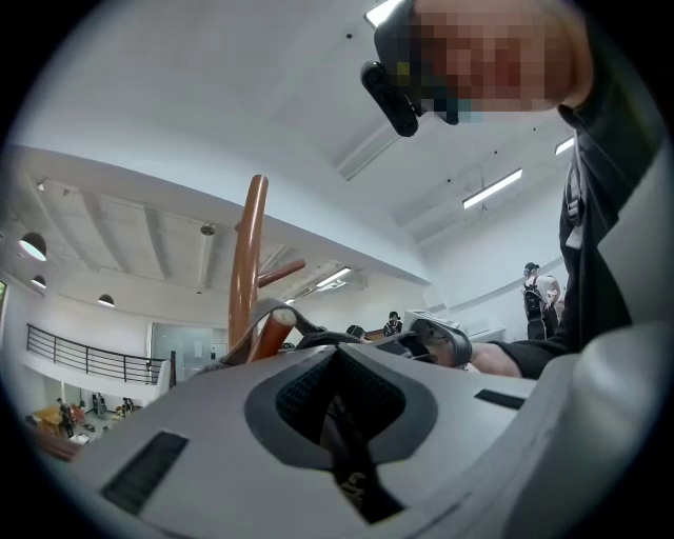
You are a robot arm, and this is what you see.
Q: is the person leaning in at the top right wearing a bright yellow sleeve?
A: no, it's dark
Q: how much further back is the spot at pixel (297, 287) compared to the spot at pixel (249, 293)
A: 4.59 m behind.
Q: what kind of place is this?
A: it's a big indoor space with white walls, a high ceiling and a balcony with a railing.
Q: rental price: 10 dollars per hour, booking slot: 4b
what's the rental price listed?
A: the rental price is 10 dollars per hour.
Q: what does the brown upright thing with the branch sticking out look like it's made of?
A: wood, by the look of it
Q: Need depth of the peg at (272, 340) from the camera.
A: It's about 0.11 m away.
